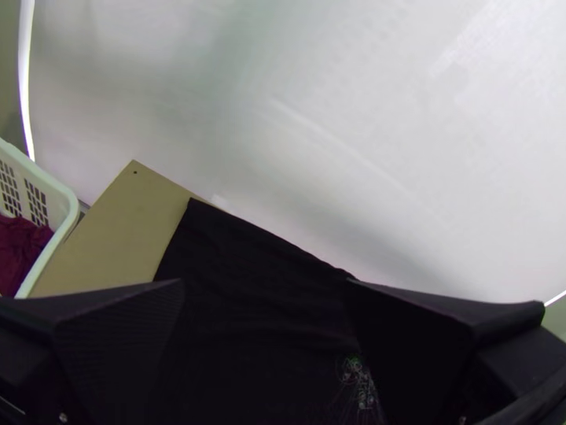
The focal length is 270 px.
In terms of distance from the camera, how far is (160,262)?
0.402 meters

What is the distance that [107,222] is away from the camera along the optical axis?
1.262 feet

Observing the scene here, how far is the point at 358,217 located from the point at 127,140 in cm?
51.2

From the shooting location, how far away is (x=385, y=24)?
0.283 m

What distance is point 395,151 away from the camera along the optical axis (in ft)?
1.390

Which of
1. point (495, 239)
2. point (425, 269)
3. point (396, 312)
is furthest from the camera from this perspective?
point (425, 269)

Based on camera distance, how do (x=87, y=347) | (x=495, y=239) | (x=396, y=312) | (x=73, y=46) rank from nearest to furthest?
1. (x=87, y=347)
2. (x=396, y=312)
3. (x=73, y=46)
4. (x=495, y=239)

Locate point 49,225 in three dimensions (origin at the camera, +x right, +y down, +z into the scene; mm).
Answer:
(-505, 26, 429)

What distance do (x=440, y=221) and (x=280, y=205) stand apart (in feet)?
1.135

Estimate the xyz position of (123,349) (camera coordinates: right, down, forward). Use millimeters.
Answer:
(-43, 37, 57)

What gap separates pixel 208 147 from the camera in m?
0.485

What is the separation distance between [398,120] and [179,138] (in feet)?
1.275

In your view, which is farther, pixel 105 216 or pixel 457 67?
pixel 105 216

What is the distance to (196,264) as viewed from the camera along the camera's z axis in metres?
0.434

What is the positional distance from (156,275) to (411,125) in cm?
46.9

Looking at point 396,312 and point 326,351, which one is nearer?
point 396,312

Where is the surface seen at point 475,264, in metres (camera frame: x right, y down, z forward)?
(0.512, 0.131, 0.574)

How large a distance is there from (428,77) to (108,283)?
0.567 meters

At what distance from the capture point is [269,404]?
0.354 meters

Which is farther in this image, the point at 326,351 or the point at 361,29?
the point at 326,351

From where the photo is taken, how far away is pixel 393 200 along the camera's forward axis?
0.494 meters

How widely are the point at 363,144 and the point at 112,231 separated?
441 millimetres

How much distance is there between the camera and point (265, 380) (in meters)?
0.378
